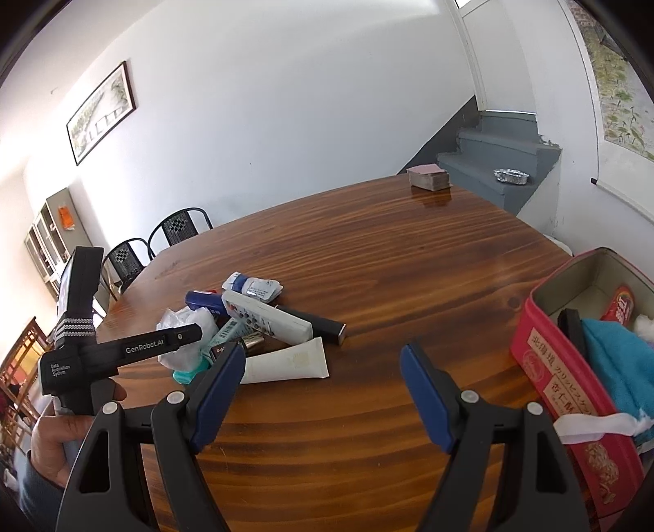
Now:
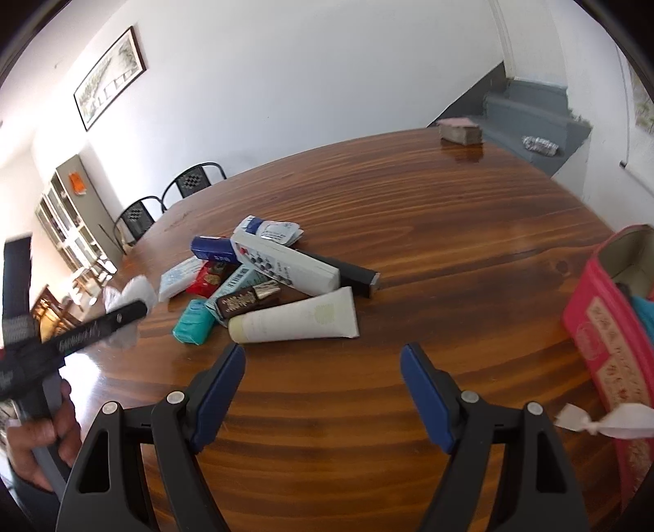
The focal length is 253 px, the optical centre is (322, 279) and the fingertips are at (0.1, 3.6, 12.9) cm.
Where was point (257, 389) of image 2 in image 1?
[247, 421]
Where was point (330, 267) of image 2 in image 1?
[304, 322]
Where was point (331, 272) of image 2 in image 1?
[305, 326]
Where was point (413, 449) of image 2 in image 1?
[377, 462]
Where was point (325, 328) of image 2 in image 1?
[302, 371]
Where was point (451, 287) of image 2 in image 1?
[409, 332]
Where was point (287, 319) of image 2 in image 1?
[270, 365]
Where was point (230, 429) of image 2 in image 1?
[223, 453]
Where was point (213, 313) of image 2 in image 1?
[209, 360]
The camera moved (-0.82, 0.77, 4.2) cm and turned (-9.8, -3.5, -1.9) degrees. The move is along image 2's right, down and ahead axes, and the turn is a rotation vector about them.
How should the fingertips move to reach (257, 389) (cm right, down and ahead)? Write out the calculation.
In image 1: (247, 421)
Lens distortion: too large to triangulate
Depth: about 16.8 cm
Right of the camera: about -4.7 cm
Down from the camera: about 8.0 cm
Offset = (right, down, depth) - fingertips = (-4.7, 8.0, 16.8) - (0.1, 3.6, 12.9) = (-4.8, 4.4, 3.9) cm
Between the fingers? no
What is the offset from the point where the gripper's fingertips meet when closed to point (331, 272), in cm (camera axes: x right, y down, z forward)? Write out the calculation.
In image 1: (305, 326)
Lens distortion: small
Without the rotation = (305, 326) rotated by (9.8, 3.5, 1.9) degrees = (320, 282)
Disparity in x = 320 - 331 = -11 px
Pixels from centre = 320 - 322 = -2 px
Depth = (focal length * move right - pixels from centre * move ahead) / disparity = (253 * (-0.82) - (-2) * 4.2) / (-11) = (-207.46 - (-8.4)) / (-11) = -199.06 / (-11) = 18.1 cm
Right of the camera = (x - centre x) * depth / focal length = (331 - 322) * 18.1 / 253 = 0.6 cm
Down from the camera = (y - centre y) * depth / focal length = (272 - 279) * 18.1 / 253 = -0.5 cm
Offset = (right, down, depth) - fingertips = (0.6, -0.5, 18.1) - (0.1, 3.6, 12.9) = (0.5, -4.1, 5.2) cm
Between the fingers? no
